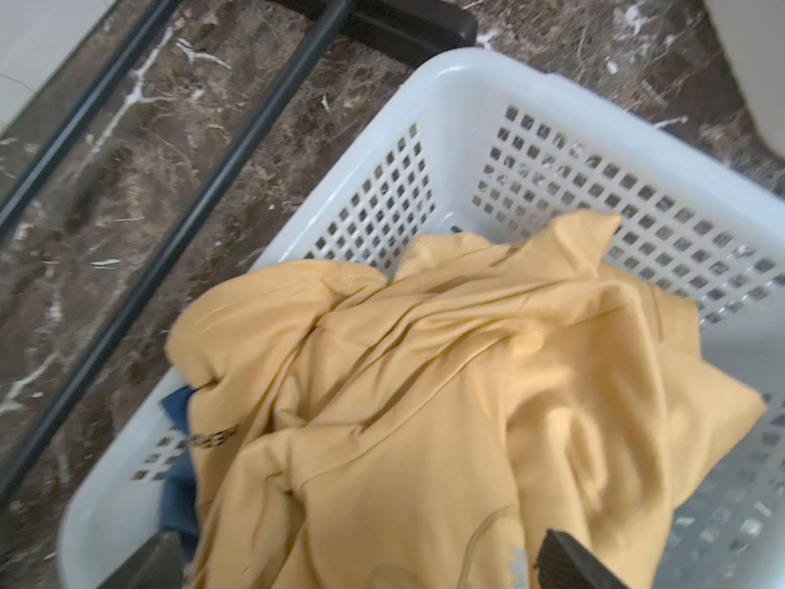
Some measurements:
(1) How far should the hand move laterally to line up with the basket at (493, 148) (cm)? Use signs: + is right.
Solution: +8.5
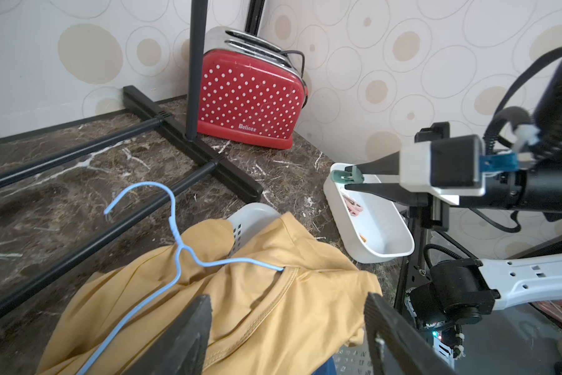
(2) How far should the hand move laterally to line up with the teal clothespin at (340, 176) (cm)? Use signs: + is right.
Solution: +6.6
